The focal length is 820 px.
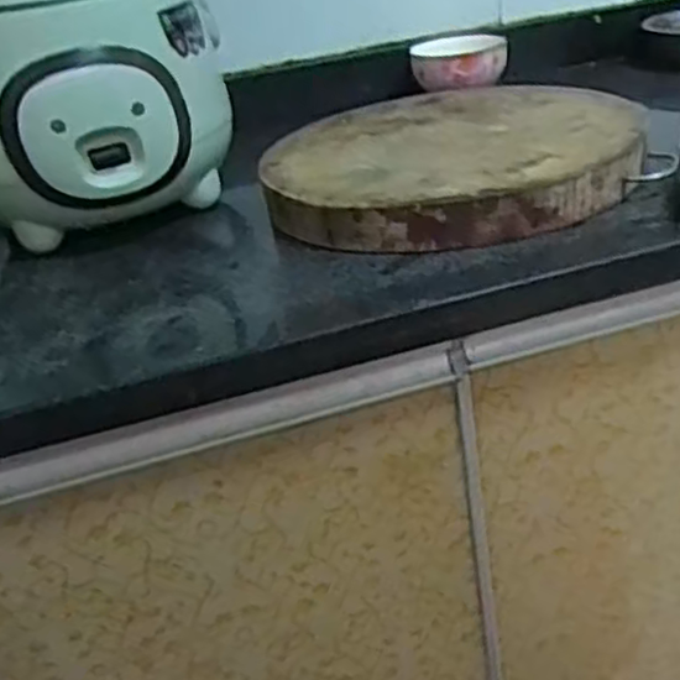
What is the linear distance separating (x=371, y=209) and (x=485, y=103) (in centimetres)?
26.3

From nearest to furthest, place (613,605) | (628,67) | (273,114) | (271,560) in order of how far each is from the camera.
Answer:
1. (271,560)
2. (613,605)
3. (273,114)
4. (628,67)

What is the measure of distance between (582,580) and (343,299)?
15.49 inches

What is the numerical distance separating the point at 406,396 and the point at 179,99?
0.983 feet

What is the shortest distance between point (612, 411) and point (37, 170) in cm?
49.2

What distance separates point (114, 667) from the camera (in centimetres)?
66.9

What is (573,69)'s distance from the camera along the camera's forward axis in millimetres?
1034

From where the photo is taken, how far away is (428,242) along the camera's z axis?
24.15 inches

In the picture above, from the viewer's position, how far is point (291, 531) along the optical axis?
2.114ft

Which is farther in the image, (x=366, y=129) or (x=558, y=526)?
(x=366, y=129)

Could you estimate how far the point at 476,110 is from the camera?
0.792m

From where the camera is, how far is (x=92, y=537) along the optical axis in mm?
600

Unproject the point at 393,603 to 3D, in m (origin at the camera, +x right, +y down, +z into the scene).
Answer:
(0.047, 0.233, 0.704)

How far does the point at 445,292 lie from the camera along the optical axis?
1.802 ft

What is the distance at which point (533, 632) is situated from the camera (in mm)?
767

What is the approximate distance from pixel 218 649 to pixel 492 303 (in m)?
0.365

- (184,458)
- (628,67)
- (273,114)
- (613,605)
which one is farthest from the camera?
(628,67)

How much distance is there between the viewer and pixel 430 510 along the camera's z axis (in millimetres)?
664

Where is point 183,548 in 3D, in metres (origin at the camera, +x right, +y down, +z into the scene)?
(-0.117, 0.159, 0.627)

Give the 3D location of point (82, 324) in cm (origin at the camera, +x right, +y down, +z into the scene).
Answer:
(-17.7, -0.8, 60.2)

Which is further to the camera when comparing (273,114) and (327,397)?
(273,114)

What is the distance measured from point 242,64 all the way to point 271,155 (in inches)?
8.01

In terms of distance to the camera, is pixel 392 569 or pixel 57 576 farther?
pixel 392 569
